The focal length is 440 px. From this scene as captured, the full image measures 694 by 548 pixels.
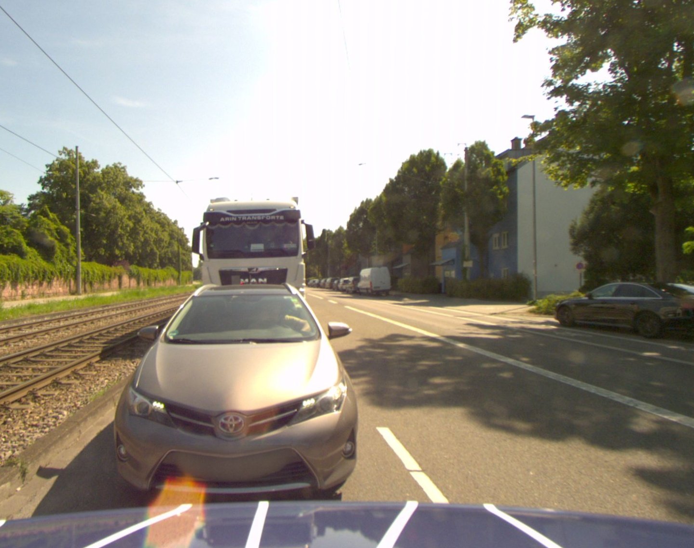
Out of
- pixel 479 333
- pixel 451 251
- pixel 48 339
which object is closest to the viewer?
pixel 48 339

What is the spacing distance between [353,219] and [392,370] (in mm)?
57132

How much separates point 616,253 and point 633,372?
630 inches

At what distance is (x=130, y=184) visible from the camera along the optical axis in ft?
194

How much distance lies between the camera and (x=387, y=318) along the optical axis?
17.3 m

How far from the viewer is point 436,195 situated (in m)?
41.3

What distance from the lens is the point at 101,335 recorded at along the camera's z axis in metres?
11.4

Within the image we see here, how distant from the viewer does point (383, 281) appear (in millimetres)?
41540

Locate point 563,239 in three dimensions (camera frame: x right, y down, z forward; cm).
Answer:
(1459, -240, 3440)

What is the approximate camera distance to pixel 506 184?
32768 millimetres

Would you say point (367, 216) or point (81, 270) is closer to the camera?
point (81, 270)

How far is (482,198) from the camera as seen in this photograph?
31695 mm

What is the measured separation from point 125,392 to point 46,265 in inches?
1144

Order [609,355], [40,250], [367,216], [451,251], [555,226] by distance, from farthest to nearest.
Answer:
[367,216] → [451,251] → [555,226] → [40,250] → [609,355]

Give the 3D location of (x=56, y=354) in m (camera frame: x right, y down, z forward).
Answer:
(-6.43, 1.77, 8.64)

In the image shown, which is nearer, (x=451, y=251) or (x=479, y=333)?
(x=479, y=333)

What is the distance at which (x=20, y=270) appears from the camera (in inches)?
877

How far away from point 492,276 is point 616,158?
2280 cm

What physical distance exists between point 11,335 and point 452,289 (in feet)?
95.4

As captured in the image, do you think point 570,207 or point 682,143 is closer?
point 682,143

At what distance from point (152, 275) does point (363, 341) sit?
178 feet

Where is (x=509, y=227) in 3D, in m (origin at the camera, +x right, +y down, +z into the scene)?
(11.38, -3.35, 35.16)

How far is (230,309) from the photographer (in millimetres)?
4369
